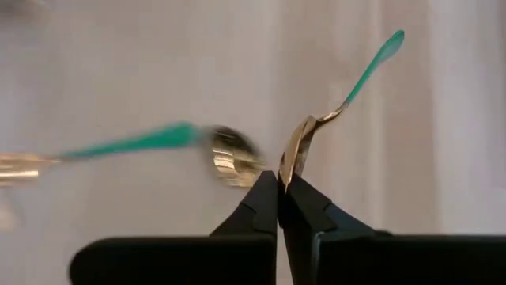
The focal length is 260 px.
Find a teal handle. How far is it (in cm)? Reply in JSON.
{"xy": [178, 134], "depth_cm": 20.9}
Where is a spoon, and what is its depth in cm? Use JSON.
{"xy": [234, 157], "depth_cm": 21.0}
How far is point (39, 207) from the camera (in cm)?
19.3
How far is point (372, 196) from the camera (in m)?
0.213
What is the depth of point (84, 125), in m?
0.204
